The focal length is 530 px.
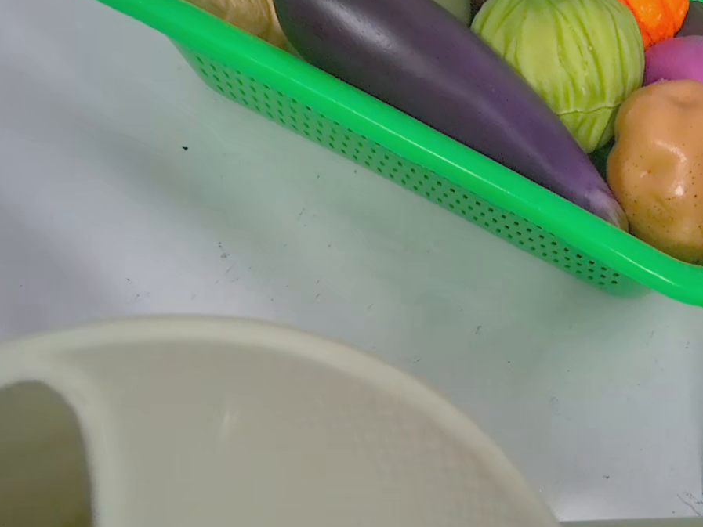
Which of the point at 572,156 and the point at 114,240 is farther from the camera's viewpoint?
the point at 114,240

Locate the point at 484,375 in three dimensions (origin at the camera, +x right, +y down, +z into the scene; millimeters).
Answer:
(76, 59, 283)

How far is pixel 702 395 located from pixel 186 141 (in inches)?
13.15

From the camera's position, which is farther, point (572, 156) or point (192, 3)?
point (192, 3)

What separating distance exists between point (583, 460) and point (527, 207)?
0.144 meters

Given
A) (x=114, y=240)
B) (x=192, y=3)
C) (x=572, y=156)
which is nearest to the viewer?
(x=572, y=156)

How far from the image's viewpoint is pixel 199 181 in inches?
12.62

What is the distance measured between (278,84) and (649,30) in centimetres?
19.3

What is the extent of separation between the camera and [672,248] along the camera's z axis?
0.722ft

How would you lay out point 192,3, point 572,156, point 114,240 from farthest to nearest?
point 114,240 > point 192,3 > point 572,156

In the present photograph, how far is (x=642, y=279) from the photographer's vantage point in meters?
0.204

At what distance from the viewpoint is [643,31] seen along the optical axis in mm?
257

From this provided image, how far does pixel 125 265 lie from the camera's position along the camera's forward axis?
0.302 meters

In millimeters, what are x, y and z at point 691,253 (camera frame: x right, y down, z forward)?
(158, -5, 218)

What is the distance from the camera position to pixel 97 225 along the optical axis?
0.310 m

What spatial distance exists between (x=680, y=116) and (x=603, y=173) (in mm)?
48

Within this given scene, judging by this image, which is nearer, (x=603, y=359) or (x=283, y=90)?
(x=283, y=90)

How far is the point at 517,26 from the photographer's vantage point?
0.238 metres

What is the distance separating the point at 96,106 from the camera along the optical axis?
0.338 metres

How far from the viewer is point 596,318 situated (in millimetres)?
294

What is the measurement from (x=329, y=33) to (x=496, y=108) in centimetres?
7.4

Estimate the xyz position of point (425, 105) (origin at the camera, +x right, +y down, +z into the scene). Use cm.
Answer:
(3.3, -6.1, 21.8)

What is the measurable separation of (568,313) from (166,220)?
0.230 m
